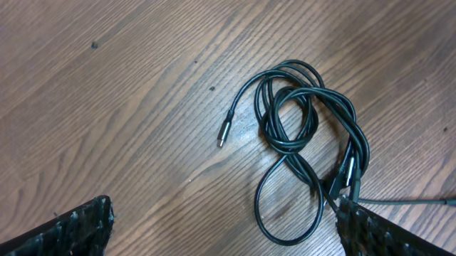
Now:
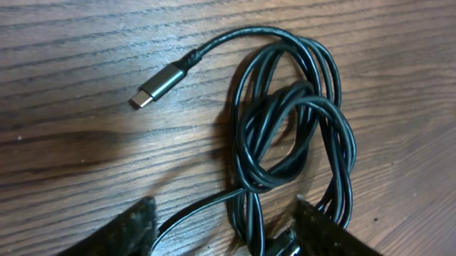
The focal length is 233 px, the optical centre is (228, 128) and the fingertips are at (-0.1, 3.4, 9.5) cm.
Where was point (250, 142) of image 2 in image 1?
[271, 133]
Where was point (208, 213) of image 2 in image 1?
[286, 178]
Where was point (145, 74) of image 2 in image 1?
[217, 132]
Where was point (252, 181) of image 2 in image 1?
[287, 149]
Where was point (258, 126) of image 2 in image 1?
[269, 123]
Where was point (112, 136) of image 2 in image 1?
[218, 164]
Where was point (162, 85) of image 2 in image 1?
[224, 133]
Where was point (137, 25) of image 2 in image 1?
[204, 117]
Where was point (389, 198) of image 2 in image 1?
[447, 106]
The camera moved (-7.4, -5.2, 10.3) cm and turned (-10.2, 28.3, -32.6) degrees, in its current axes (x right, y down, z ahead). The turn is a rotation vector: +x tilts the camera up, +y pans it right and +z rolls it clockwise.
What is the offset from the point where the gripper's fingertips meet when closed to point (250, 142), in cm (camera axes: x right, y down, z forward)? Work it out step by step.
In image 1: (271, 133)
Lens distortion: small
Without the rotation = (271, 133) rotated by (10.2, -28.3, 32.6) degrees = (161, 82)
Parallax in x = 161 - 250 = -89 px
Pixels from centre = 161 - 228 = -67 px
Depth = (focal length * move right - pixels from centre * move ahead) / parallax = (233 * (-7.4) - (-67) * 10.3) / (-89) = (-1724.2 - (-690.1)) / (-89) = -1034.1 / (-89) = 11.6 cm
Right of the camera = (x - centre x) * depth / focal length = (250 - 228) * 11.6 / 233 = 1.1 cm
Down from the camera = (y - centre y) * depth / focal length = (142 - 128) * 11.6 / 233 = 0.7 cm
From the fingertips = (right, down, depth) - fingertips = (1.1, 0.7, 11.6) - (-0.1, 3.4, 9.5) = (1.2, -2.7, 2.1) cm
Is that point where the fingertips would close? no
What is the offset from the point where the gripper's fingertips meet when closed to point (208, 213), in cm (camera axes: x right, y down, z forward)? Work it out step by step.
In image 1: (286, 178)
Lens distortion: small
Without the rotation = (286, 178) rotated by (10.2, -28.3, 32.6) degrees = (150, 128)
Parallax in y = 128 - 213 = -85 px
Pixels from centre = 128 - 128 = 0 px
Depth = (focal length * move down - pixels from centre * move ahead) / parallax = (233 * (-5.2) - 0 * 10.3) / (-85) = (-1211.6 - 0) / (-85) = -1211.6 / (-85) = 14.3 cm
Right of the camera = (x - centre x) * depth / focal length = (208 - 228) * 14.3 / 233 = -1.2 cm
Down from the camera = (y - centre y) * depth / focal length = (213 - 128) * 14.3 / 233 = 5.2 cm
From the fingertips = (right, down, depth) - fingertips = (-1.2, 5.2, 14.3) - (-0.1, 3.4, 9.5) = (-1.1, 1.8, 4.8) cm
Is that point where the fingertips would close? no
